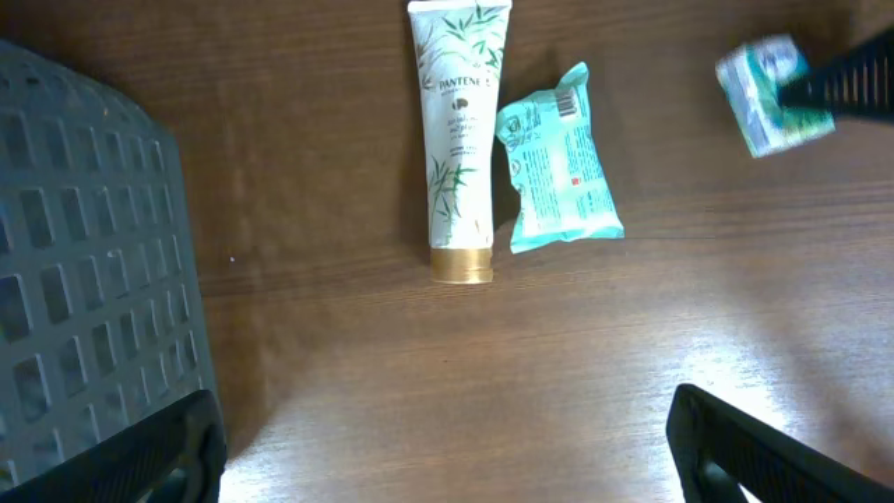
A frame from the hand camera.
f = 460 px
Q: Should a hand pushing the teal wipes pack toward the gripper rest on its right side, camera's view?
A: Yes
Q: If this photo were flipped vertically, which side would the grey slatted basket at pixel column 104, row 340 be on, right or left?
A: Left
